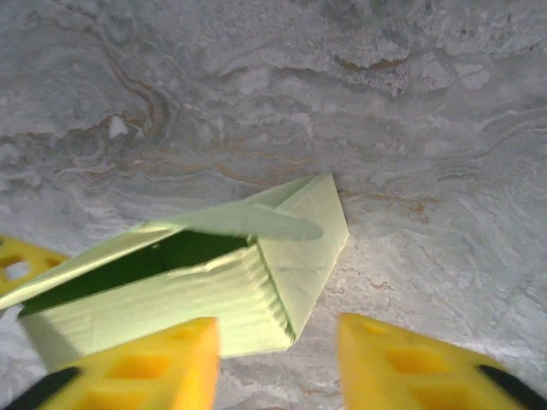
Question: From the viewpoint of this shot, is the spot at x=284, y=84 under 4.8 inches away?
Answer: No

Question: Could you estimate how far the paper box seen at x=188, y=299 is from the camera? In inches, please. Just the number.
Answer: 4.6

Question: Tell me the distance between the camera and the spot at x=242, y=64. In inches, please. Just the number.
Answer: 8.7

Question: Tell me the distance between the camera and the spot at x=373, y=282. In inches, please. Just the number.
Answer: 7.6

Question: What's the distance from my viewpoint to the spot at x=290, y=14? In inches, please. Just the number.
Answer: 8.0

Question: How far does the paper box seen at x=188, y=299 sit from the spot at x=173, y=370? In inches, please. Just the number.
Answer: 2.1

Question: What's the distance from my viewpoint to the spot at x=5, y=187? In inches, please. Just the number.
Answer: 14.3

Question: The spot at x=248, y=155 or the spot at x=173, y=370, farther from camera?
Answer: spot at x=248, y=155

